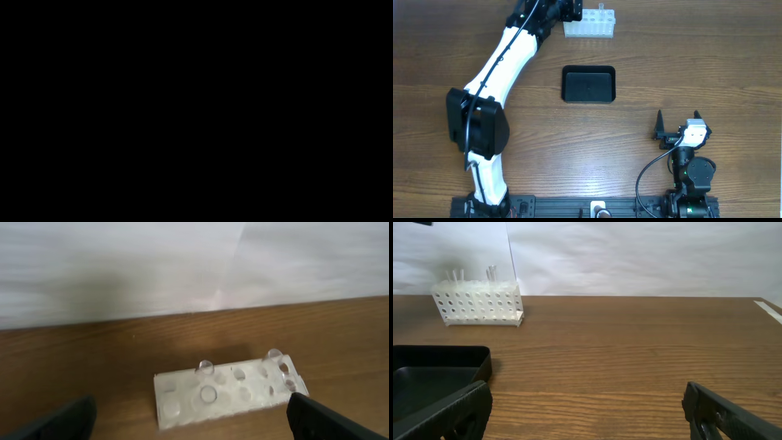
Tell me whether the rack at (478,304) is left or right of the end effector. Left
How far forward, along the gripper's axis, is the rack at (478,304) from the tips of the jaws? Approx. 348 millimeters
